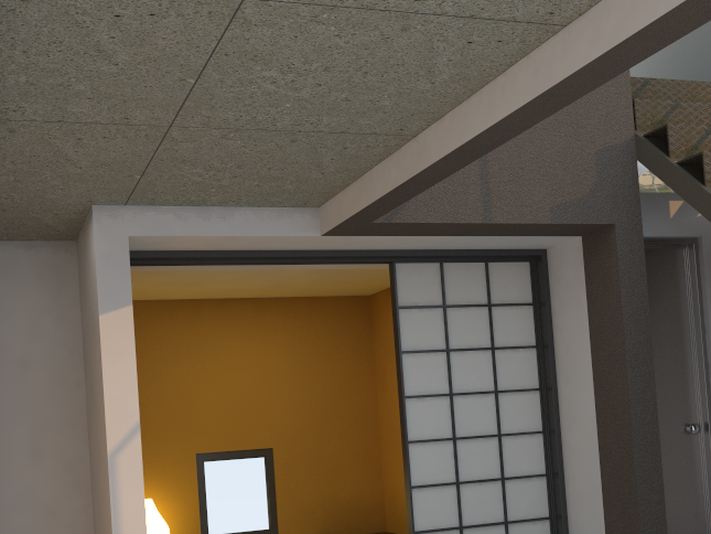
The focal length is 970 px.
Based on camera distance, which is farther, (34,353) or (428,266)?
(428,266)

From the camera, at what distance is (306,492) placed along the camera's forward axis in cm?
803

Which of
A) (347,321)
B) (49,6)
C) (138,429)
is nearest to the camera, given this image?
(49,6)

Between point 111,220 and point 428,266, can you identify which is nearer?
point 111,220

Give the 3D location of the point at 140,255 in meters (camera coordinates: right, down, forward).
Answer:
(-1.12, -0.06, 5.07)

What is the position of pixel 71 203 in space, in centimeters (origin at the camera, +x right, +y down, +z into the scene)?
(-133, -29, 460)

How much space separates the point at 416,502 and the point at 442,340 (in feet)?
3.15

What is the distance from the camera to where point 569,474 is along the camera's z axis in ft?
18.7

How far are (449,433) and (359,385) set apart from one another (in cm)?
279

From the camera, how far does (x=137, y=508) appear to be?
4474 mm

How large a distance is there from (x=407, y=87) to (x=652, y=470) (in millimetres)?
2813

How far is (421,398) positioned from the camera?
221 inches

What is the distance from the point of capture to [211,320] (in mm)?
8009

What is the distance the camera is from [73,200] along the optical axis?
4.54 metres

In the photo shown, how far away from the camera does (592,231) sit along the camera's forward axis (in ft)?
18.1

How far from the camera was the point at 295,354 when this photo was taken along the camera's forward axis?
8.22 m

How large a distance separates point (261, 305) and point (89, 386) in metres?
3.20

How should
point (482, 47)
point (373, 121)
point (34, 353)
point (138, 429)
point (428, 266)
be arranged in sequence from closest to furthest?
point (482, 47) < point (373, 121) < point (138, 429) < point (34, 353) < point (428, 266)

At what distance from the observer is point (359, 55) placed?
10.2 ft

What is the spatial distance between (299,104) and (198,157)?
698mm

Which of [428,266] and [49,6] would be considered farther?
[428,266]

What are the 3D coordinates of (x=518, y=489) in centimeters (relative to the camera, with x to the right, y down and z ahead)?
(98, 133, 575)

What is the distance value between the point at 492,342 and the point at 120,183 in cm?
252
